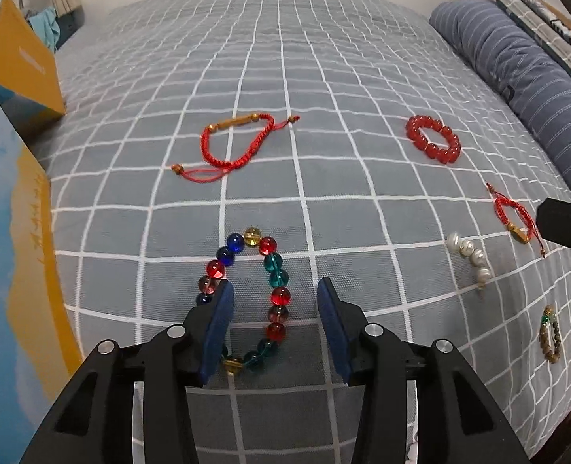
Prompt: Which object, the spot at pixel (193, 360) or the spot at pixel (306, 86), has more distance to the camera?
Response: spot at pixel (306, 86)

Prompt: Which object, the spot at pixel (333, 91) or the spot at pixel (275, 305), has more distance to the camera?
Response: spot at pixel (333, 91)

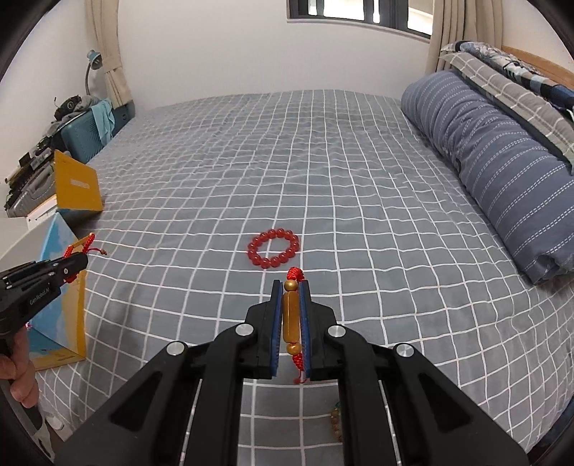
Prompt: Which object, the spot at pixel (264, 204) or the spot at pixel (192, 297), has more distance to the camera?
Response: spot at pixel (264, 204)

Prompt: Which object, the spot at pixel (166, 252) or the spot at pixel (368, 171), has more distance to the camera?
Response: spot at pixel (368, 171)

